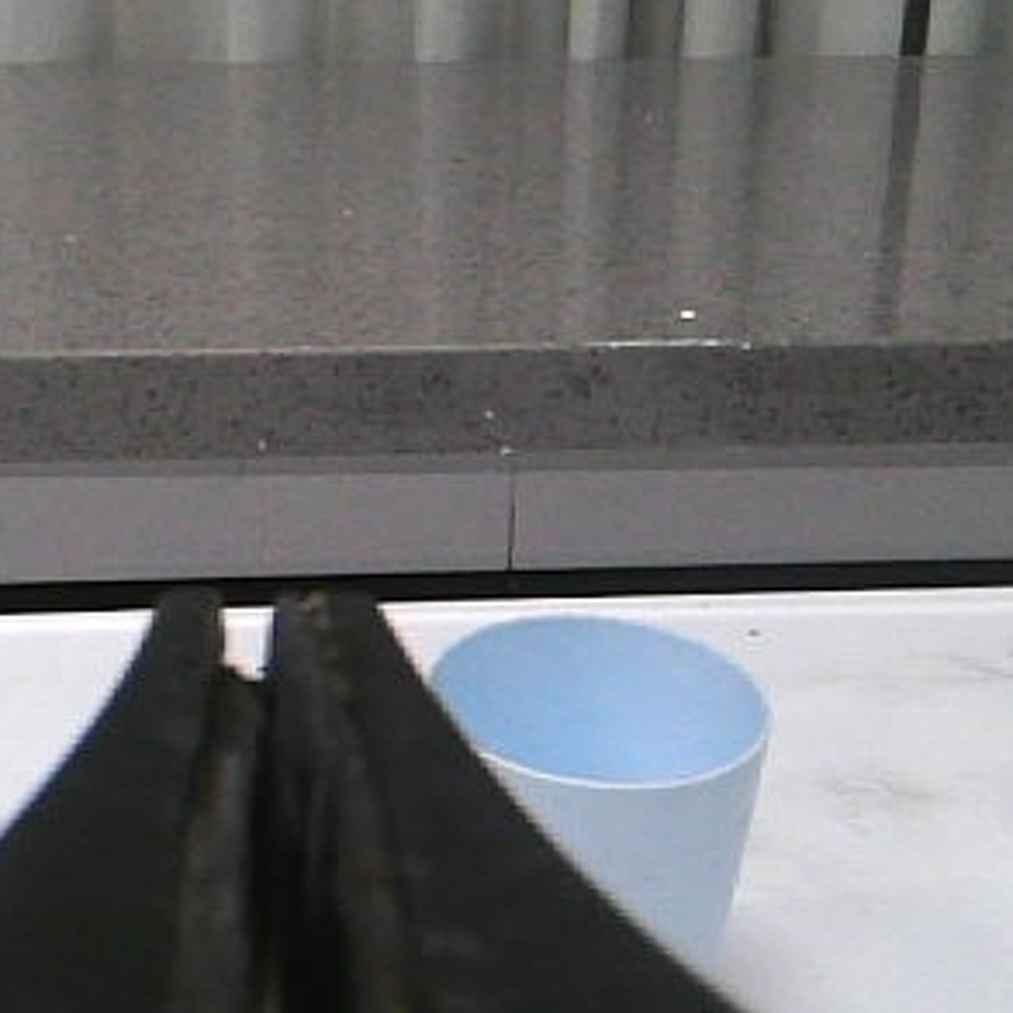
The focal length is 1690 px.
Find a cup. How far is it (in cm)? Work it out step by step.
Location: (624, 734)
Edges: (509, 619), (741, 851)
Size in the image = √((741 − 509)² + (851 − 619)²) = 328 px
Physical size ≈ 7.7 cm
Depth = focal length × physical size / size in the image = 1690 × 7.7 / 328 = 39.7 cm
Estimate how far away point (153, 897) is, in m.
0.08
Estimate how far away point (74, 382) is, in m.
0.57
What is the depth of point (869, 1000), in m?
0.41
